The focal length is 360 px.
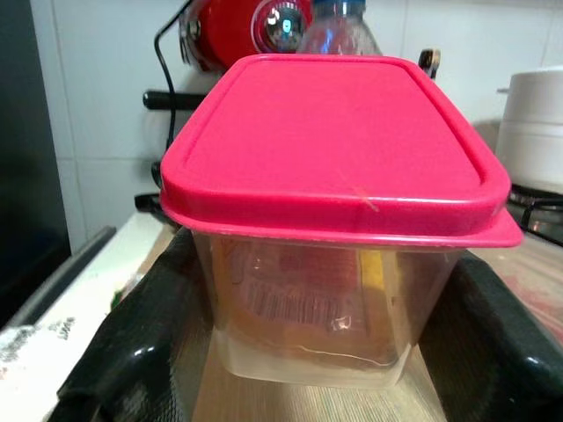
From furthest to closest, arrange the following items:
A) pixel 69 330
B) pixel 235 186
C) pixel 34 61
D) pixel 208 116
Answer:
pixel 34 61 > pixel 69 330 > pixel 208 116 > pixel 235 186

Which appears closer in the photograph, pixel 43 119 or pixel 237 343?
pixel 237 343

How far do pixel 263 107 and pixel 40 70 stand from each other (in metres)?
0.564

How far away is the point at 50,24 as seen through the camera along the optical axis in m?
0.518

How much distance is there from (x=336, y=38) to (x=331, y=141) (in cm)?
15.4

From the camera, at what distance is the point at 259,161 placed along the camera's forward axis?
0.214ft

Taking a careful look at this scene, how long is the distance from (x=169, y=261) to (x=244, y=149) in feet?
0.088

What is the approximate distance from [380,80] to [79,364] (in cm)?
10.2

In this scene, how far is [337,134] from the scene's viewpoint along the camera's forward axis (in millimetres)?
76

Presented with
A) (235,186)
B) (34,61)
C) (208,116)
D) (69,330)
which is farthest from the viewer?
(34,61)

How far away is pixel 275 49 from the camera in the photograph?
0.401 metres

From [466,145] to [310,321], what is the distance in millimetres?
51

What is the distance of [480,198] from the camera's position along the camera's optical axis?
55 mm

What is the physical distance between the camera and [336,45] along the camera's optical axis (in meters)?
0.201

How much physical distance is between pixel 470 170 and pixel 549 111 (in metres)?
0.567

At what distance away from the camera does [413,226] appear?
56 millimetres

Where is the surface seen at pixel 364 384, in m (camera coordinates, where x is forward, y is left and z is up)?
(0.096, -0.022, -0.046)

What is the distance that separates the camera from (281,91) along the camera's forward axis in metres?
0.100

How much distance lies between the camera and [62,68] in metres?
0.537

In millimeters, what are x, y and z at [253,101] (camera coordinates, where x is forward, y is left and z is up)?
(93, 8, 29)

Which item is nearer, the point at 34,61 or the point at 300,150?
the point at 300,150

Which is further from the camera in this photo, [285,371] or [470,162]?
[285,371]

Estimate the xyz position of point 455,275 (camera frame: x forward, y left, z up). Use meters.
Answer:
(0.071, -0.034, -0.012)
